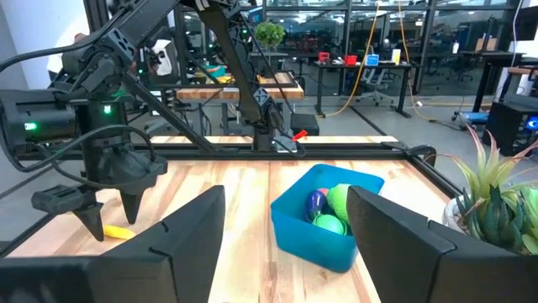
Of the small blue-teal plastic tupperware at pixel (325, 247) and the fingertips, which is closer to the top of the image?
The fingertips are nearer the top of the image than the small blue-teal plastic tupperware at pixel (325, 247).
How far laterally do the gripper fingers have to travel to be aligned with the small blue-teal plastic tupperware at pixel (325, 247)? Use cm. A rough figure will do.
6 cm to the right to line up with the small blue-teal plastic tupperware at pixel (325, 247).
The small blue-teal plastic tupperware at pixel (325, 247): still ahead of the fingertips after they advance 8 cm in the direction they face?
Yes.
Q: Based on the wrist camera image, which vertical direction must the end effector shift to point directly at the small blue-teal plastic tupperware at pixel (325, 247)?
Needs to go down.
